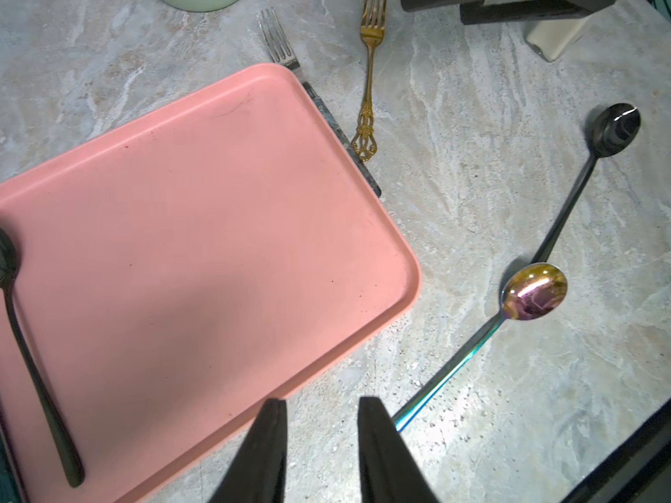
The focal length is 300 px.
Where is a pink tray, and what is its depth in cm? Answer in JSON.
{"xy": [217, 256], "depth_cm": 25.9}
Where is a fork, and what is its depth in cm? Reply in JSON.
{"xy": [372, 30], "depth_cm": 33.9}
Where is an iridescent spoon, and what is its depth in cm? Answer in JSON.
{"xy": [533, 293], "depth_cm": 24.8}
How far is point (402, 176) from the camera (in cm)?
29.5
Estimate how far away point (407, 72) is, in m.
0.33
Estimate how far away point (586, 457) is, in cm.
23.6
